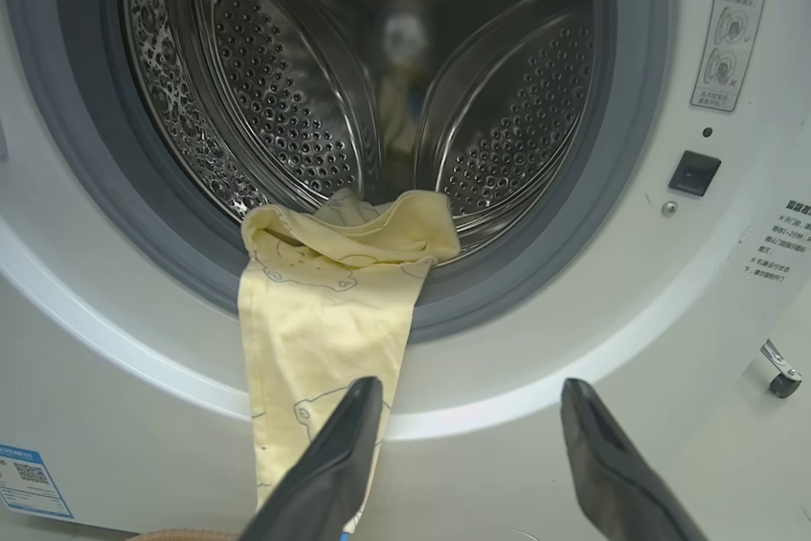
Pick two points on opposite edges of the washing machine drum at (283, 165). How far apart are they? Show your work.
True size ≈ 31.6 cm
Edges: (71, 165), (633, 165)
Apparent size = 633 − 71 = 562 px
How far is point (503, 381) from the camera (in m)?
0.344
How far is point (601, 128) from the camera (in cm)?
24.9
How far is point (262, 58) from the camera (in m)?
0.534
